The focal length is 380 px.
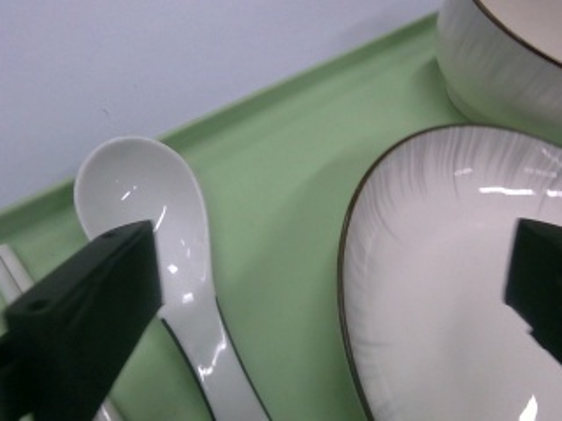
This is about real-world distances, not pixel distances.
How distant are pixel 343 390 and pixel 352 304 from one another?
0.031 meters

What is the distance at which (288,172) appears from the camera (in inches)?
7.02

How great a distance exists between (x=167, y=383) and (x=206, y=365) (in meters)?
0.013

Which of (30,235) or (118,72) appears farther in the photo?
(118,72)

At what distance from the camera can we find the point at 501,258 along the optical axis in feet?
0.573

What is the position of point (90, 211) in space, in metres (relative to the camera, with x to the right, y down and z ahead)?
(-0.065, 0.000, 0.133)

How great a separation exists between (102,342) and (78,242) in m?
0.084

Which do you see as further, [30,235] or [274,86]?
[274,86]

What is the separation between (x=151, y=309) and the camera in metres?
0.086

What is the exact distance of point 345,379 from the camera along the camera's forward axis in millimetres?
135

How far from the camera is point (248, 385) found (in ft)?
0.413

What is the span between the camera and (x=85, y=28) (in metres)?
0.204

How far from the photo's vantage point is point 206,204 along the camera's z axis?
0.524ft

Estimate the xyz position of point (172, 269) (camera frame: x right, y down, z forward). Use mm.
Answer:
(-37, 20, 134)

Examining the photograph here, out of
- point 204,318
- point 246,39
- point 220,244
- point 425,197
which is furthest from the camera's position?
point 246,39

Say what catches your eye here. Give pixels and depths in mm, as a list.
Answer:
- plate (450, 264): 167 mm
- white spoon (141, 188): 141 mm

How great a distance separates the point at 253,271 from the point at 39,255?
0.075 meters

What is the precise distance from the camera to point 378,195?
159 millimetres
